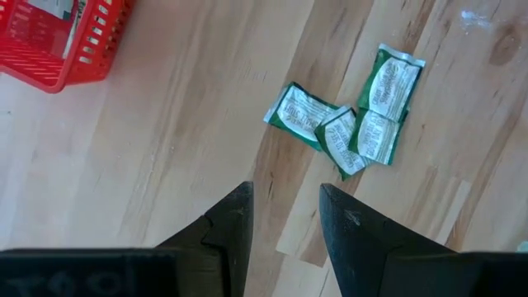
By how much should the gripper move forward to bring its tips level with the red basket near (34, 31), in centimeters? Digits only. 13.5
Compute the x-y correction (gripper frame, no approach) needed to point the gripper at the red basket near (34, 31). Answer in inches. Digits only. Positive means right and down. [-7.7, -2.9]
